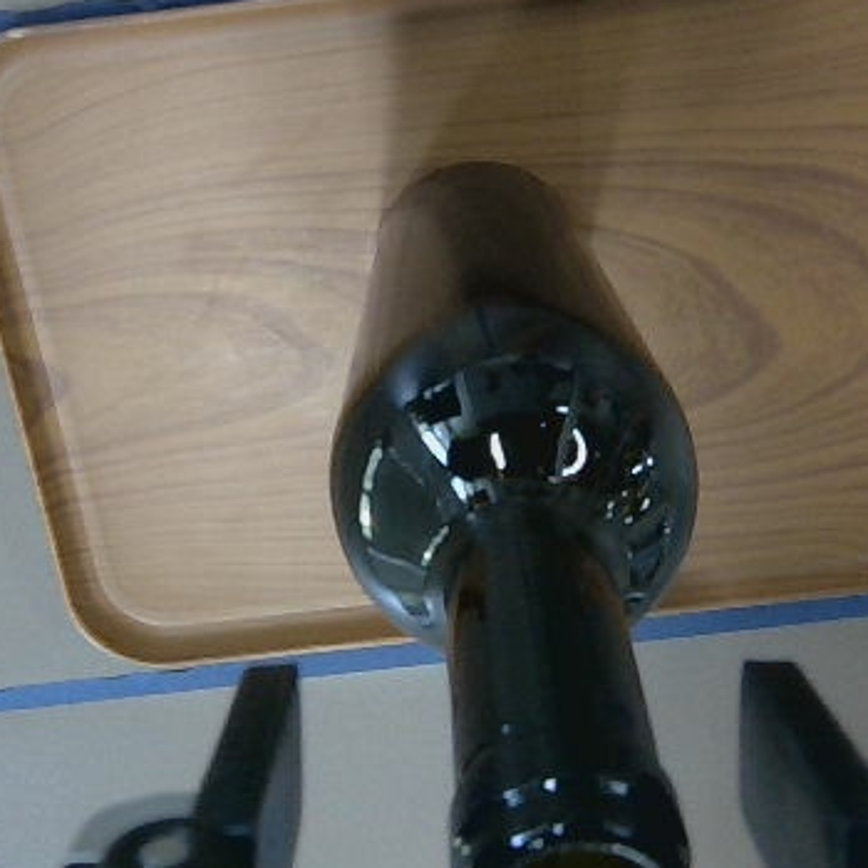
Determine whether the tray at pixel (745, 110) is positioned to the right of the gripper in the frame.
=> yes
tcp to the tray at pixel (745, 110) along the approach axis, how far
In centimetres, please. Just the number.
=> 20.8
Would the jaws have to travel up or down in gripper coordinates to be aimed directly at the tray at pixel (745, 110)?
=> up
